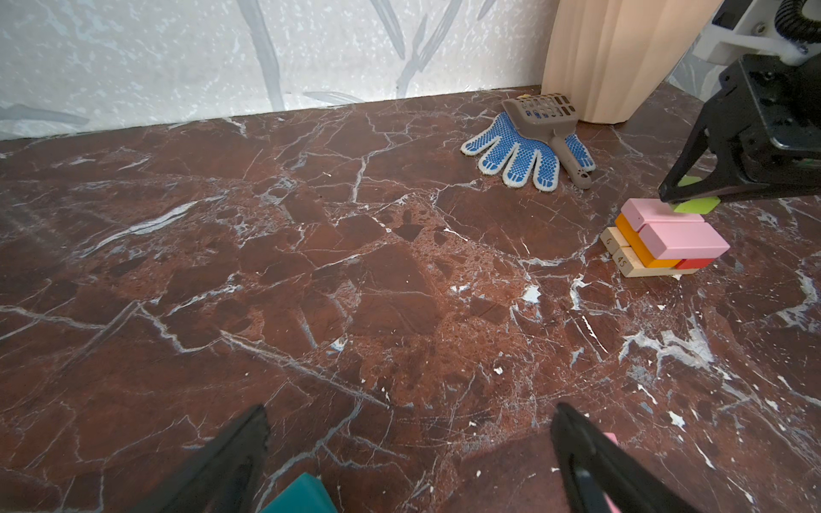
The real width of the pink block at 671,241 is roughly 3.2 cm.
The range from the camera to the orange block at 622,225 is 29.2 cm.
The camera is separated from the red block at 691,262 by 26.4 cm.
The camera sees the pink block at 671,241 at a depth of 24.9 cm.
